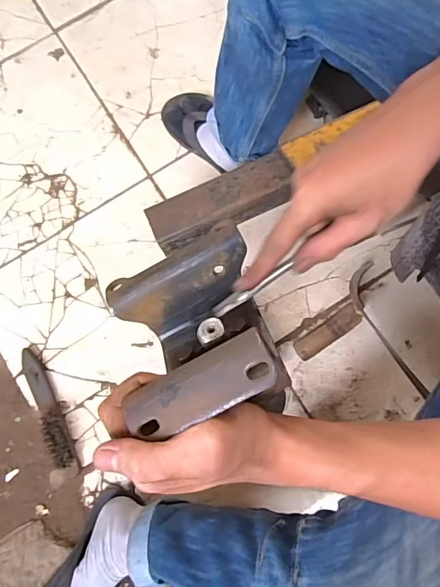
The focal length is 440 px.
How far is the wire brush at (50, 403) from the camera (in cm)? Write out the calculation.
Edges: (28, 347), (69, 470)
Actual size across the view ≈ 22.2 cm
Size in pixels = √((69 − 28)² + (470 − 347)²) = 130 px
Distance = focal length × actual size / size in pixels = 440 × 22.2 / 130 = 75.1 cm
